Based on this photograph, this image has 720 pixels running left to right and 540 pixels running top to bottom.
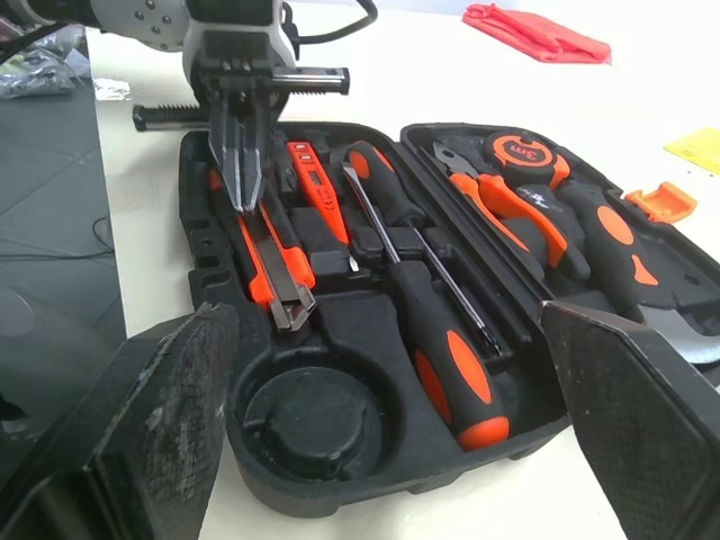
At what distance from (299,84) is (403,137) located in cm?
10.5

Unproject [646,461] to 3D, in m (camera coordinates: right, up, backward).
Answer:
(0.042, -0.028, -0.064)

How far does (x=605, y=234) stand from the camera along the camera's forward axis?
26.3cm

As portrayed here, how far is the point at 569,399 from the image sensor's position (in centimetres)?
8.8

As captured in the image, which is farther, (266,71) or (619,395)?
(266,71)

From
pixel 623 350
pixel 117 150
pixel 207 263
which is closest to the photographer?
pixel 623 350

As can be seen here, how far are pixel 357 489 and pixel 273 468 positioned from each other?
0.035 m

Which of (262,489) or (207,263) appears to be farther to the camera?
(207,263)

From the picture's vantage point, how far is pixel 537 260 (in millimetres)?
254

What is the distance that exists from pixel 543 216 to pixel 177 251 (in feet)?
0.715

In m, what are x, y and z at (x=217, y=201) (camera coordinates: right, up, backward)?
(-0.077, 0.037, -0.241)

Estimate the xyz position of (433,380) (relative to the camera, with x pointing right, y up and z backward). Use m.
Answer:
(0.030, -0.044, -0.176)

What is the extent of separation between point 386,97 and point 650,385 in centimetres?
44.0

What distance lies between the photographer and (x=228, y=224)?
22.7 centimetres

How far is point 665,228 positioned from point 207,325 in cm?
30.5

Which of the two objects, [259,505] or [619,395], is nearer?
[619,395]

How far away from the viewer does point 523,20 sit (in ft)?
2.451

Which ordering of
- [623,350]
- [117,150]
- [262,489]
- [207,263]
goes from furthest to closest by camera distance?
1. [117,150]
2. [207,263]
3. [262,489]
4. [623,350]

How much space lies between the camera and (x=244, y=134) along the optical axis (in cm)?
23.5

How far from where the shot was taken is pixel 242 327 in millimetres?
182

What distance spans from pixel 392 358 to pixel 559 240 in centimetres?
14.1

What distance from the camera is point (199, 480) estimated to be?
0.233 ft

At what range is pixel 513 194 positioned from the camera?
29.2 centimetres
